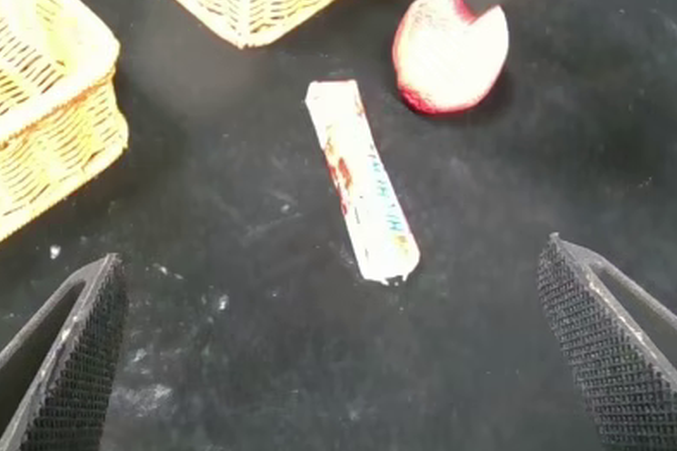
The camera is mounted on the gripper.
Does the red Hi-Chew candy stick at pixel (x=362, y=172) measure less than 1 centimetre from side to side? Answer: no
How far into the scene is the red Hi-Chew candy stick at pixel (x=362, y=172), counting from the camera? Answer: 31 centimetres
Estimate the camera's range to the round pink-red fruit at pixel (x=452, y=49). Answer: 32 centimetres
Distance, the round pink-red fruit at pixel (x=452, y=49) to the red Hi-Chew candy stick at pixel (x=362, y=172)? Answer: 9 centimetres
